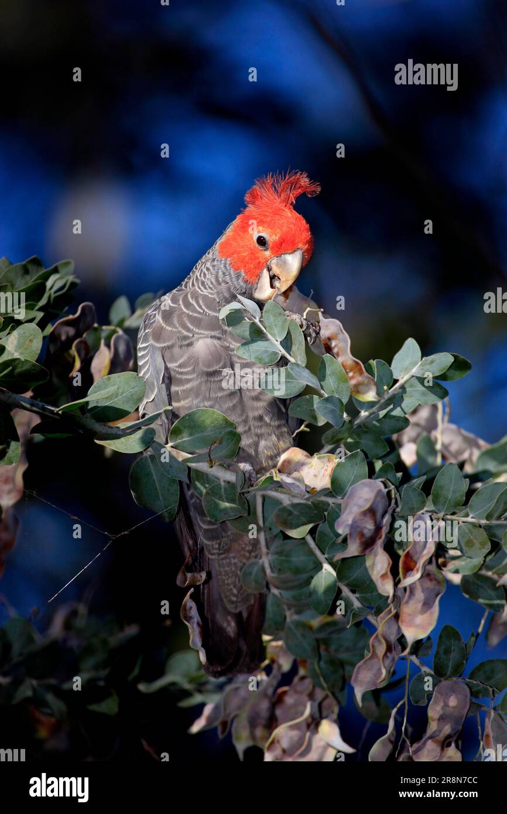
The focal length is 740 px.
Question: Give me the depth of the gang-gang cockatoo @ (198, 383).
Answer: 46.5 centimeters

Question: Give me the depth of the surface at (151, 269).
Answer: 50.5 centimeters

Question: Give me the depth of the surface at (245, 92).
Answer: 50.1 centimeters

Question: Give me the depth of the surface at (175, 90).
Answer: 50.3 centimeters

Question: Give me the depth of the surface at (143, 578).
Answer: 49.9 centimeters

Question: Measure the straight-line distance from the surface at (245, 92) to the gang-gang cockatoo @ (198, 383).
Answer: 20.4 centimeters

